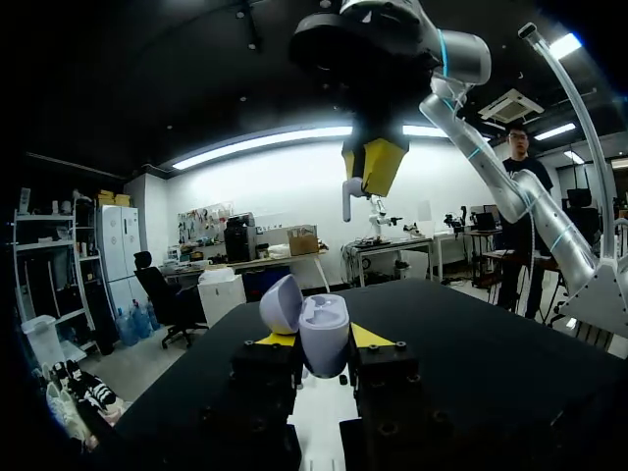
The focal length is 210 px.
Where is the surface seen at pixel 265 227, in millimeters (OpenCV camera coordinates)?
(-961, -305, 3051)

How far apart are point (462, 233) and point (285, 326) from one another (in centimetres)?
310.1

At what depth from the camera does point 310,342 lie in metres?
0.082

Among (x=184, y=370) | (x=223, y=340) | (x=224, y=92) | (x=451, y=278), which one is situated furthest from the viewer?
(x=451, y=278)

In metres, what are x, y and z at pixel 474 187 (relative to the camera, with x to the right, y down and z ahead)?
(2.791, -1.135, 3.130)

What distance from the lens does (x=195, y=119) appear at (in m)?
2.374

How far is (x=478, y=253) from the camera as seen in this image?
256.7 centimetres

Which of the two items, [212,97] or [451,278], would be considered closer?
[212,97]

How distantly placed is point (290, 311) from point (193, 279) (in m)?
3.646

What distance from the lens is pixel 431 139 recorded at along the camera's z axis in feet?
10.244

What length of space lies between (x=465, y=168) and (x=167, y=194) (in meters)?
5.762

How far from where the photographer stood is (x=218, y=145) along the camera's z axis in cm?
266.1

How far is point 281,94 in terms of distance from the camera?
2.436 meters

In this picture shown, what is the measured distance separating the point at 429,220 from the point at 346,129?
1759 millimetres

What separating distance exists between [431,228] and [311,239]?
158.3 centimetres

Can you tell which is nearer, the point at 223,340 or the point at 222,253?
the point at 223,340

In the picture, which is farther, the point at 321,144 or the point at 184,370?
the point at 321,144

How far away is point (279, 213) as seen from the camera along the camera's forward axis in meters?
3.057

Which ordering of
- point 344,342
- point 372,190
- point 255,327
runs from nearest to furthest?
point 344,342, point 372,190, point 255,327

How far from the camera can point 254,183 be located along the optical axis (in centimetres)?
305.3

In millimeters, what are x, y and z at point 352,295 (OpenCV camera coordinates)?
(77, 154, 643)

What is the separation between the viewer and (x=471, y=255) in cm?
305.9

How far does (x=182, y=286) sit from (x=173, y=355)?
1.842 metres
